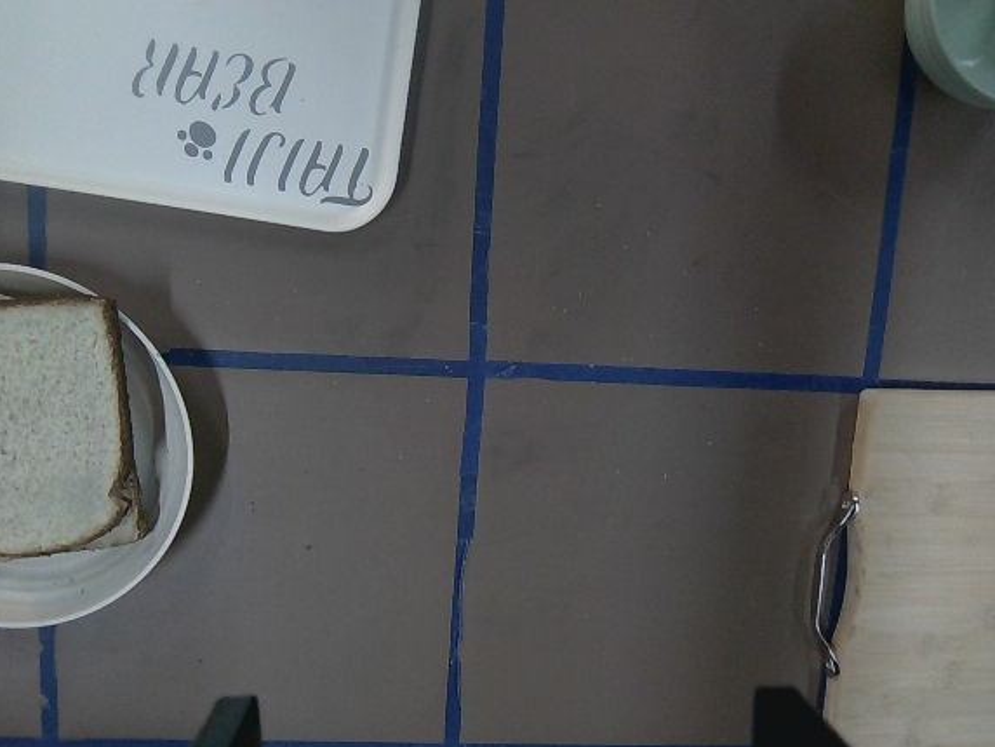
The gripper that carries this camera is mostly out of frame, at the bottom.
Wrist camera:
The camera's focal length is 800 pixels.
[request] Give the distance from the end effector fingertips to the bread at 14,399. [cm] Roughly is fine. Number only.
[reply] 36
